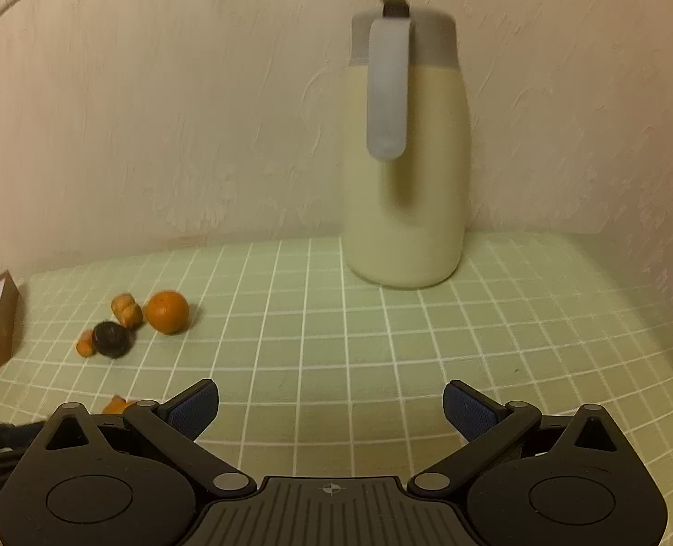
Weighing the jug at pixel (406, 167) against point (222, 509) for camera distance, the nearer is point (222, 509).
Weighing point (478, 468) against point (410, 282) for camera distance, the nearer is point (478, 468).
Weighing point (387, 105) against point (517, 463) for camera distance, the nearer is point (517, 463).
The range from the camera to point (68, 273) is 17 inches.
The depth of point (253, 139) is 16 inches.
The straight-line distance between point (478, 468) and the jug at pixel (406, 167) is 10 inches.
